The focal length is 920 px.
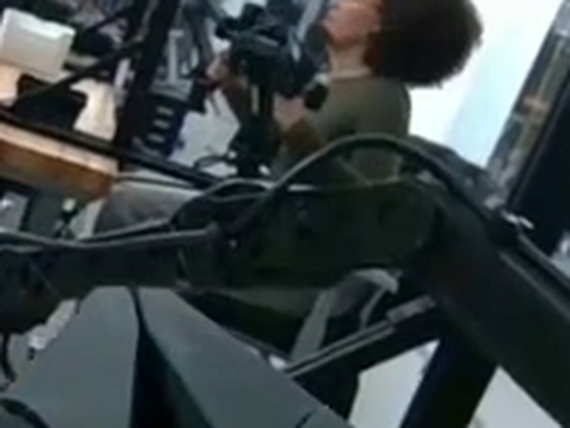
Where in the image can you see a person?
(370,69)

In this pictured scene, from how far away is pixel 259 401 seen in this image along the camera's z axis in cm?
7.7

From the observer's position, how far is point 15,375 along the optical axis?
2.295ft

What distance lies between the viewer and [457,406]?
0.740 m

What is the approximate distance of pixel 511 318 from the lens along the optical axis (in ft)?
1.572

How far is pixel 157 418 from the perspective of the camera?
3.41 inches

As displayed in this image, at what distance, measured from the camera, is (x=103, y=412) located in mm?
71

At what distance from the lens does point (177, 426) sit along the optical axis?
0.266 ft

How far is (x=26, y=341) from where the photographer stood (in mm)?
682
